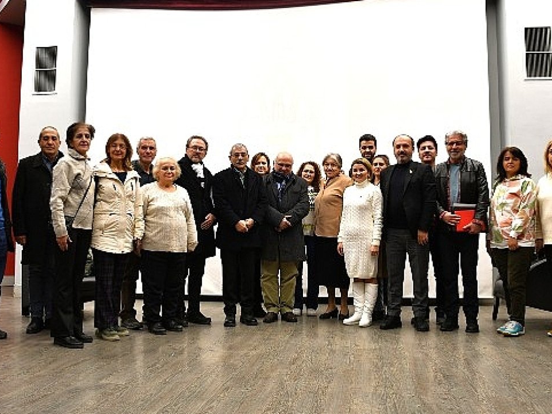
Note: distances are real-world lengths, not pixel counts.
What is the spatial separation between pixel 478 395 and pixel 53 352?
7.10ft

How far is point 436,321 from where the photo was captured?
162 inches

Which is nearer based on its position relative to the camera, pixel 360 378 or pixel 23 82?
pixel 360 378

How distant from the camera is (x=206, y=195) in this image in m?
4.25

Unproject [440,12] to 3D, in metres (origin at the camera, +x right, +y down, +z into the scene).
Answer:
(1.89, -2.22, 6.26)

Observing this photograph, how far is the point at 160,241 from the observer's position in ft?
12.2

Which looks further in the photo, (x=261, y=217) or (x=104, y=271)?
(x=261, y=217)

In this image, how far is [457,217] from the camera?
3716 millimetres

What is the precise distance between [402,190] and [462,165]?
1.47 ft

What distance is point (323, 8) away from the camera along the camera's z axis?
6573mm

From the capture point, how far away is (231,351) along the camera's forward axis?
3013mm

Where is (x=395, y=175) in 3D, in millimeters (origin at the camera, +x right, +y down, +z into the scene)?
(876, -229, 4005)

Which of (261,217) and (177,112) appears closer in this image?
(261,217)

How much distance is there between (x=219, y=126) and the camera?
21.7 ft

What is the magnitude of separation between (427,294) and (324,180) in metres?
1.41

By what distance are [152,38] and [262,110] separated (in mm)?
1648

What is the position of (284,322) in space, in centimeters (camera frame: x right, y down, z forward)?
(7, 90, 430)

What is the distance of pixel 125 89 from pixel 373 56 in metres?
3.00

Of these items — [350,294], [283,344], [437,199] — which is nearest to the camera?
[283,344]

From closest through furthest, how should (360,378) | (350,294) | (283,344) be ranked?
(360,378) < (283,344) < (350,294)

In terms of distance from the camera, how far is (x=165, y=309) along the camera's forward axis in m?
3.89

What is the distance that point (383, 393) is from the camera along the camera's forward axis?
2.10 metres

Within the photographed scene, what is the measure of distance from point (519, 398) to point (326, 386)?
73 centimetres
